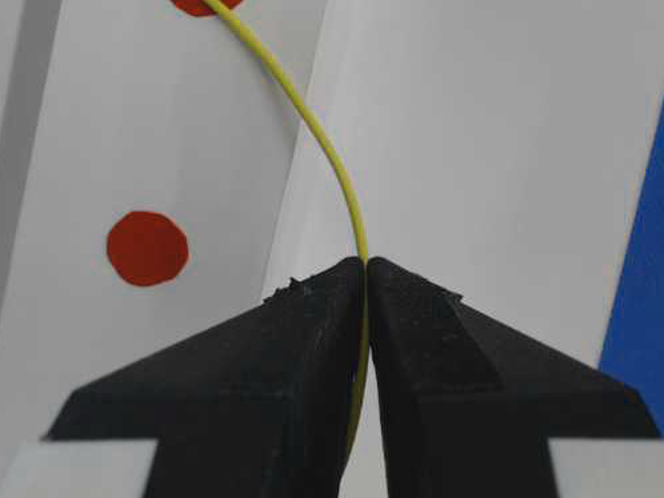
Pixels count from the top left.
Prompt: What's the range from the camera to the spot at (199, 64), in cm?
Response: 17.1 cm

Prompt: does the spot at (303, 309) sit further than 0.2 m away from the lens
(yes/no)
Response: No

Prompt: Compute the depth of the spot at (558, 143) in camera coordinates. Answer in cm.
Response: 20.9 cm

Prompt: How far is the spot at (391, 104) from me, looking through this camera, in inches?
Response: 8.1 in

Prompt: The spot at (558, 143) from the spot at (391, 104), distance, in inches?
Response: 1.7 in

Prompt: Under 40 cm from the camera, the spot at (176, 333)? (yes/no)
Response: Yes

